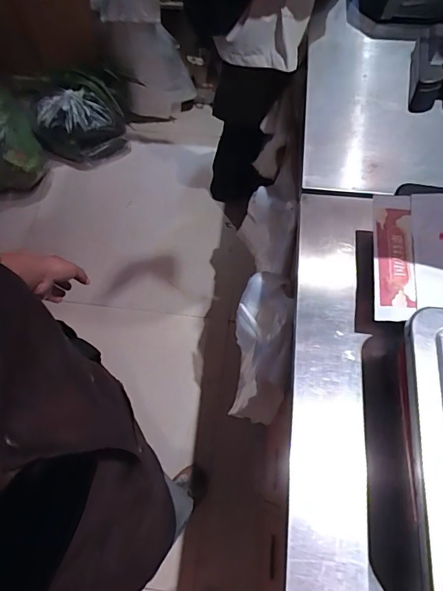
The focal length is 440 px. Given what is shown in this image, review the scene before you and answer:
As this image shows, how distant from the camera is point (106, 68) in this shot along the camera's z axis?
1609 mm

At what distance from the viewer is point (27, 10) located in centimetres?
149.6

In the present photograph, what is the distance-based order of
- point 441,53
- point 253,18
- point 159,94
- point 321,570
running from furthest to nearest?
point 159,94 → point 253,18 → point 321,570 → point 441,53

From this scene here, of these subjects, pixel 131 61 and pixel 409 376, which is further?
pixel 131 61

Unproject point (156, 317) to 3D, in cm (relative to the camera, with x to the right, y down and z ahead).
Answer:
(-22.6, 7.7, 152.5)

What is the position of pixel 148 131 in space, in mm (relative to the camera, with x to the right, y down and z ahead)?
(-297, -667, 1796)

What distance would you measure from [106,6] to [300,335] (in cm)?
134.2

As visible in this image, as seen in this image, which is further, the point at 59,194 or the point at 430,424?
the point at 59,194

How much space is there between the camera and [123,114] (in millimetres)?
1752

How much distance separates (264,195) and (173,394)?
2.443ft

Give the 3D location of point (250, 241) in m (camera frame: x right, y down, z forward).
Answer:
(0.081, -0.149, 1.225)

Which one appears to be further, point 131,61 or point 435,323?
point 131,61

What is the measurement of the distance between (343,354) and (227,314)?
0.873 meters

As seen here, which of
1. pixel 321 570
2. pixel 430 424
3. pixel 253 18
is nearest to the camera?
pixel 430 424

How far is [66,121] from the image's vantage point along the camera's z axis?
164.6 cm

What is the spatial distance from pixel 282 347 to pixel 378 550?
35.0 centimetres

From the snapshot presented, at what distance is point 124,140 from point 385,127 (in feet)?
3.999

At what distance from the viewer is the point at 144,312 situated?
5.020 ft

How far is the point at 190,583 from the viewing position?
121.1cm

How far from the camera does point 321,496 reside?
23.19 inches

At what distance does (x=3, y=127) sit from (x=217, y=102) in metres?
0.873

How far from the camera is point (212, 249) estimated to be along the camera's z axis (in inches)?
64.06

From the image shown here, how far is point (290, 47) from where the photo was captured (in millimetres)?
935
